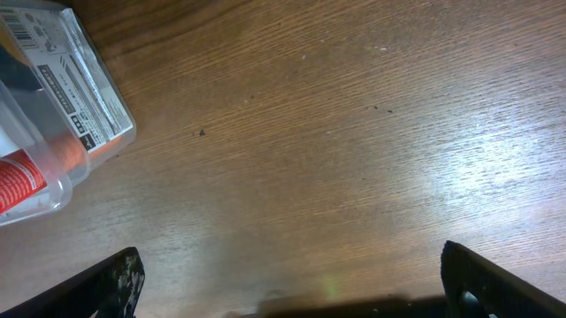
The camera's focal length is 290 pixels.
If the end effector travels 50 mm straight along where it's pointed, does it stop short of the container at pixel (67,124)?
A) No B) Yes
B)
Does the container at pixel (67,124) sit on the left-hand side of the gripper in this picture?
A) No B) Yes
B)
